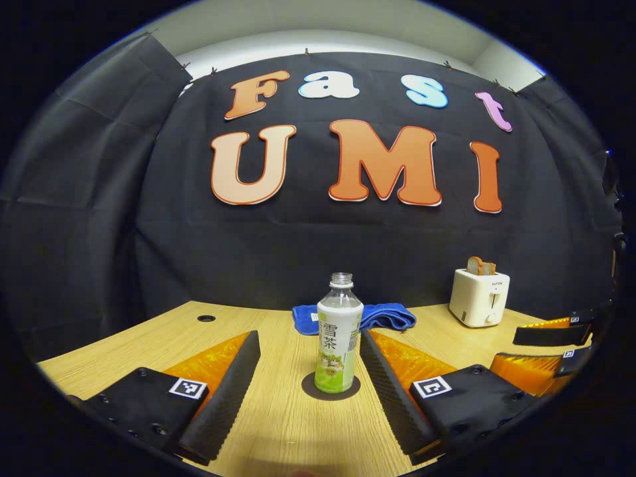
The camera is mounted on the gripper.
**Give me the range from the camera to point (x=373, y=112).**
Its depth is about 56.8 cm.

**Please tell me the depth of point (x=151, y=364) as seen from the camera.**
22.7 cm.

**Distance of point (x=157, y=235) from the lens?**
Point (x=157, y=235) sits about 59.0 cm away.

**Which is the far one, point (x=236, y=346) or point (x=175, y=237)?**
It's point (x=175, y=237).

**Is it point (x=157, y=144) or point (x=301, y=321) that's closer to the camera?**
I'd say point (x=301, y=321).

